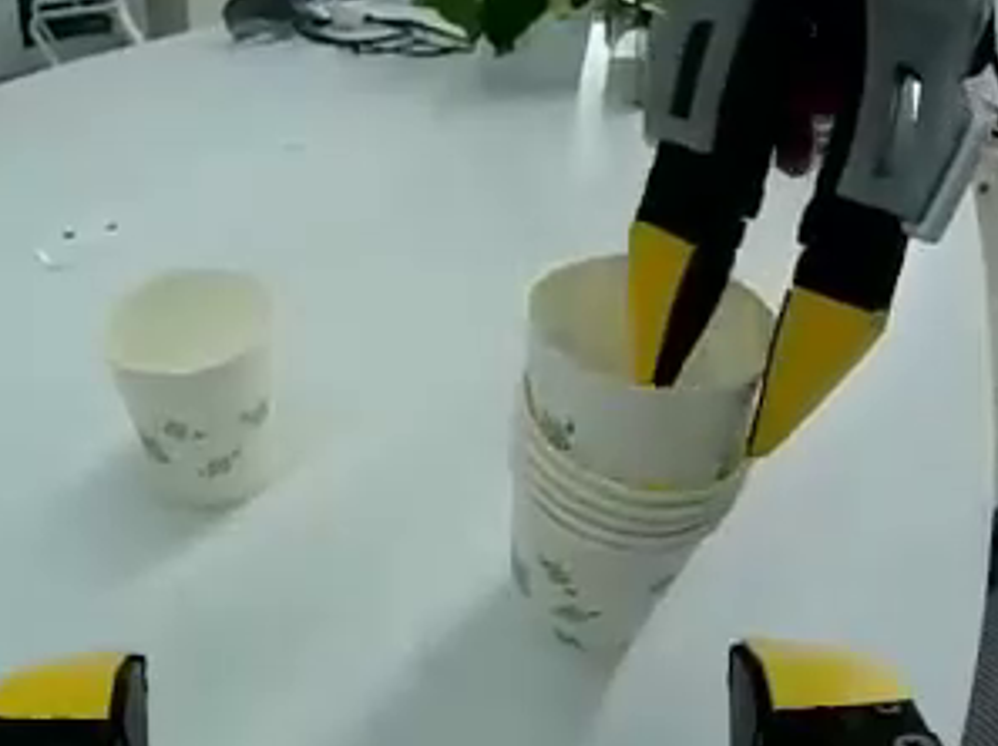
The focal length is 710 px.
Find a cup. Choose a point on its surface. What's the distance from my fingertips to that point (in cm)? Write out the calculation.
Where the fingertips would meet: pixel (417, 602), depth ≈ 12.4 cm
Cup: pixel (186, 330), depth ≈ 26.4 cm
Forward = object depth - fingertip depth = 26.4 - 12.4 = 14.0 cm
Right of the fingertips ≈ -9.2 cm
Down from the fingertips ≈ -5.0 cm
Distance = √(forward² + right² + down²) = √(14.0² + (-9.2)² + (-5.0)²) = 17.5 cm
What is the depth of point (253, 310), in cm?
27.3
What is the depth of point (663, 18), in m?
0.17
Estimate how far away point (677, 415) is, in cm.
16.6
